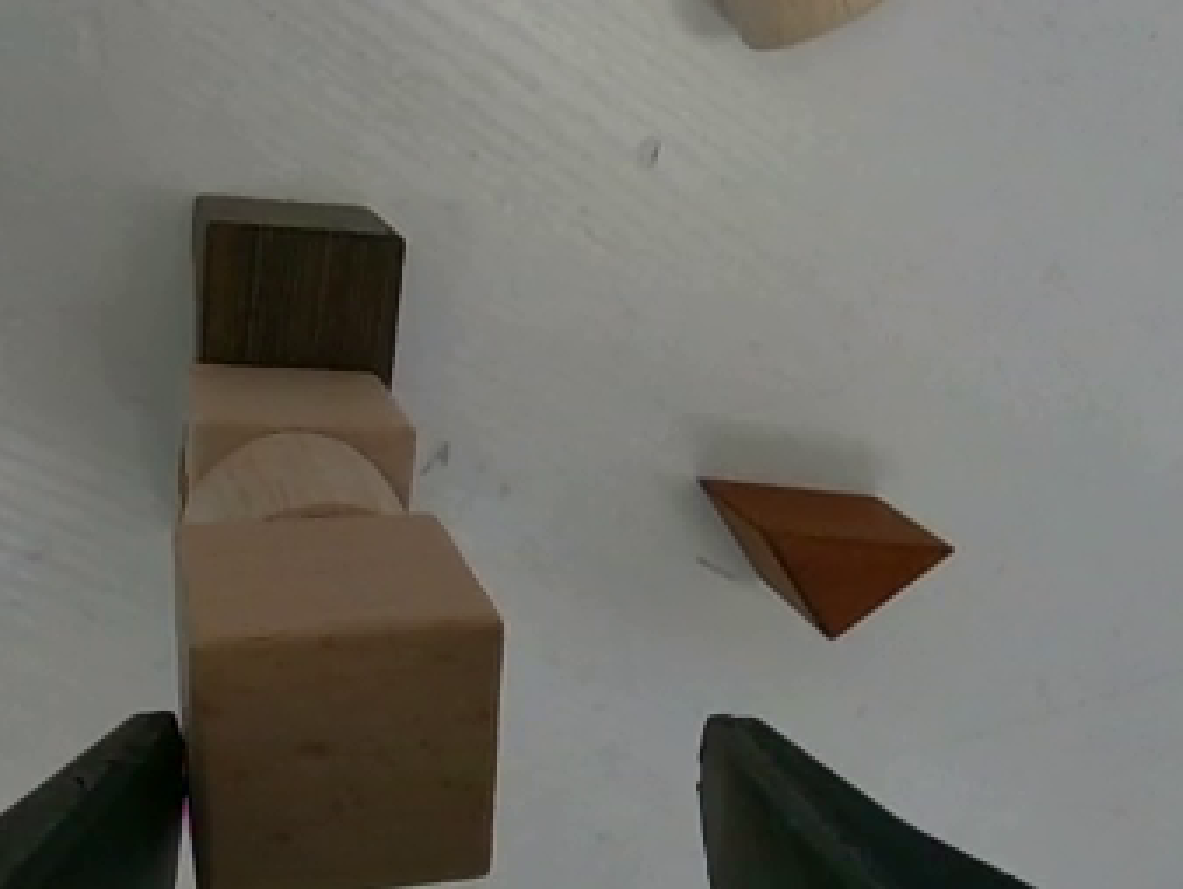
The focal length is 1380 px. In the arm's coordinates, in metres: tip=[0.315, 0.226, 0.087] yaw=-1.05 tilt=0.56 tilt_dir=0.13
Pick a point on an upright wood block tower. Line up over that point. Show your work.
Upright wood block tower: at (330, 701)
Spot straight below the gripper: (456, 712)
Gap right in the picture ≈ -0.015 m
Gap up in the picture ≈ 0.011 m
Picture right, in the arm's axes = (cos(yaw), sin(yaw)) = (cos(-1.05), sin(-1.05)) = (0.498, -0.867)
Picture up, in the arm's axes = (-sin(yaw), cos(yaw)) = (0.867, 0.498)
Move = gap right · picture right + gap up · picture up = -0.015 · (0.498, -0.867) + 0.011 · (0.867, 0.498) = (0.002, 0.018) m
Goal = tip + move = (0.315, 0.226) + (0.002, 0.018) = (0.317, 0.244) m
Distance to move = √(0.002² + 0.018²) = 0.018 m
Lined up before moving (within 0.02 m)? 0.018 < 0.02, so yes
